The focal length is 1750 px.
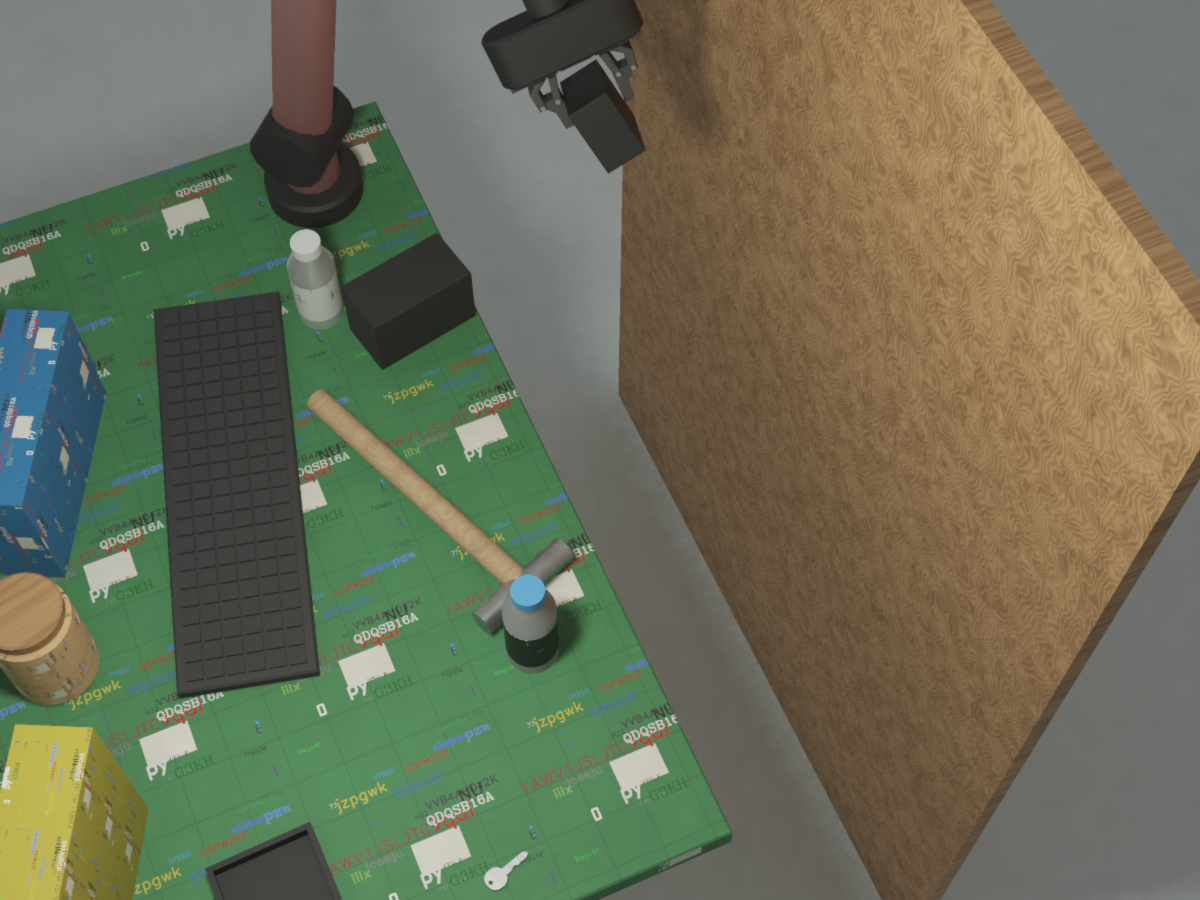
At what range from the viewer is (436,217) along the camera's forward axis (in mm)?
2953

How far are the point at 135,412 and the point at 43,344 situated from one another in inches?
6.16

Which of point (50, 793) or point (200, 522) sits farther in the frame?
point (200, 522)

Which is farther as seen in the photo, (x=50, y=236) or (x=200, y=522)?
(x=50, y=236)

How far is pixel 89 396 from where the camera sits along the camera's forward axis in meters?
1.725

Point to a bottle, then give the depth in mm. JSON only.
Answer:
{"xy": [314, 281], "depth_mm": 1746}

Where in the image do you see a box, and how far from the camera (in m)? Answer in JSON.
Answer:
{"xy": [409, 300], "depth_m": 1.742}

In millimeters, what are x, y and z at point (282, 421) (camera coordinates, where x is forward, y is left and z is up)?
(1747, 317, 28)

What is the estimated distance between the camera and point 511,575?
1.650 meters

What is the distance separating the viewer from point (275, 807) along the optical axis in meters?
1.563

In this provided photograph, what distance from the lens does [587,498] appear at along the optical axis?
268.5 centimetres

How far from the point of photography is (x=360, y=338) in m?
1.799

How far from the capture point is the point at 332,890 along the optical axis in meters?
1.509

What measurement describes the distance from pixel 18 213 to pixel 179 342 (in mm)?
1323

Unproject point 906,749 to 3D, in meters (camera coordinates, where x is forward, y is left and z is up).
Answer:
(2.039, -0.357, -0.349)

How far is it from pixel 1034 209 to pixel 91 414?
0.947 metres

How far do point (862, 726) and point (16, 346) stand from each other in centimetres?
111.5

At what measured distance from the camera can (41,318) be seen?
1647 mm

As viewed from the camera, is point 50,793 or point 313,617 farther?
point 313,617
